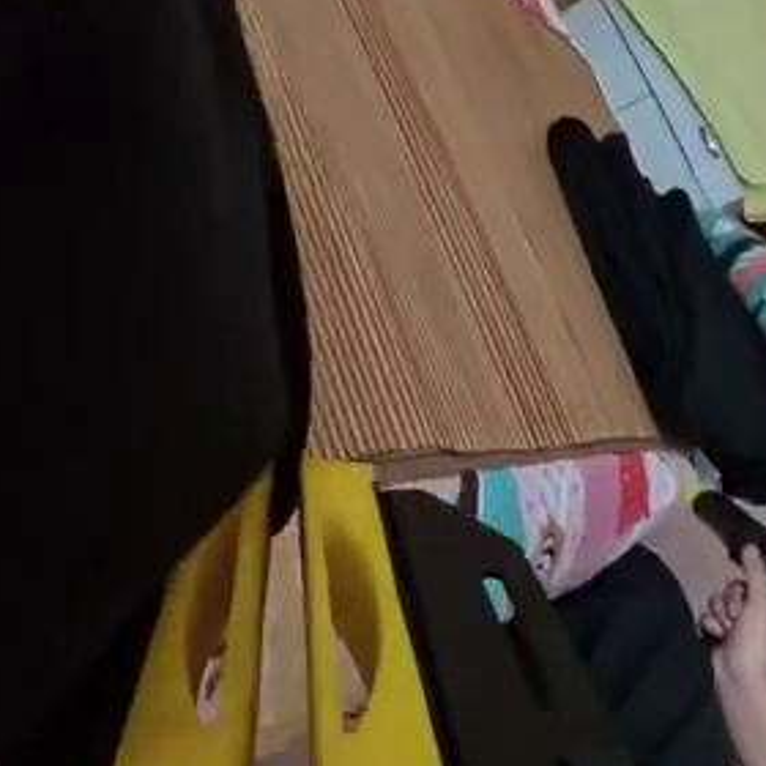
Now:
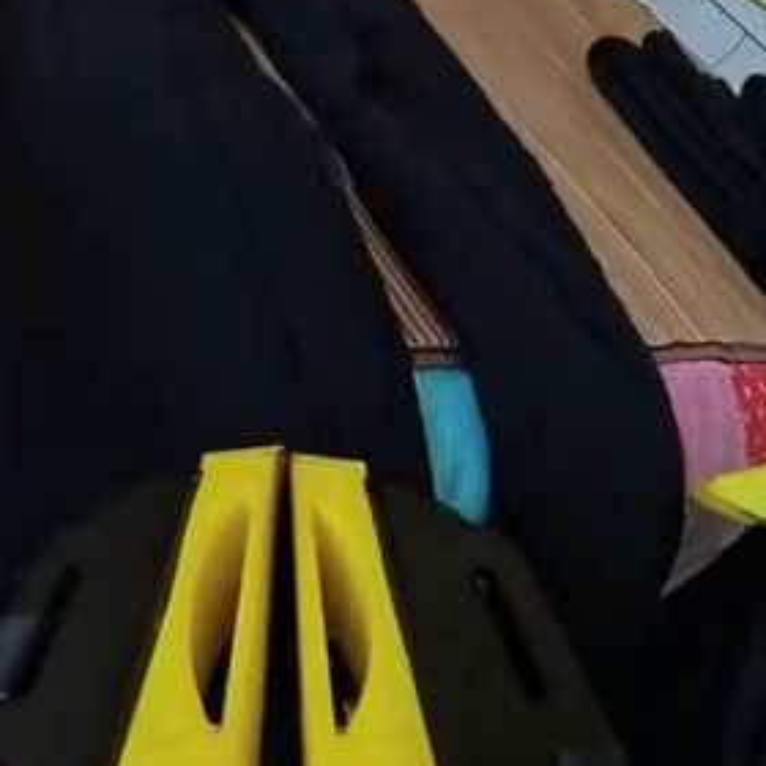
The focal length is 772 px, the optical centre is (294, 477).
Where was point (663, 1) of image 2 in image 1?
[590, 41]
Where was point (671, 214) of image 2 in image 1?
[590, 306]
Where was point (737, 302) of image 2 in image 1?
[623, 395]
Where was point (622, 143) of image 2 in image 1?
[563, 227]
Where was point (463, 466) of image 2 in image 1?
hidden
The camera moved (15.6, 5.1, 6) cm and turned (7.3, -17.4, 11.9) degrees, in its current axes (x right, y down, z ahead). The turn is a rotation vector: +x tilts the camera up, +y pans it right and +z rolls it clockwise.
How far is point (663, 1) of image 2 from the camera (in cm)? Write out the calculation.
Match in image 1: (590, 41)
Lens distortion: too large to triangulate
Depth by eye ≈ 180.8 cm
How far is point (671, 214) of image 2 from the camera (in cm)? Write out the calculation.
Match in image 1: (590, 306)
Lens distortion: too large to triangulate
Depth by eye ≈ 55.2 cm
